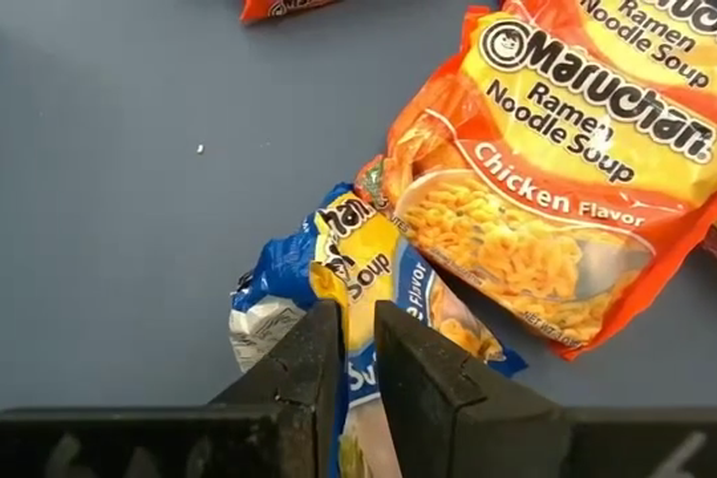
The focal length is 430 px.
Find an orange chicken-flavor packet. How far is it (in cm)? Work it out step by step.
Location: (559, 199)
Edge pixels: (421, 90), (679, 265)
Apparent size = √((679 - 421)² + (265 - 90)²) = 312 px
Physical size ≈ 13.2 cm
Depth = focal length · physical size / apparent size = 430 · 13.2 / 312 = 18.2 cm
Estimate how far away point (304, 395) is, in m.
0.061
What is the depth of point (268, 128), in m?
0.232
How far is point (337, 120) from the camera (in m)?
0.234
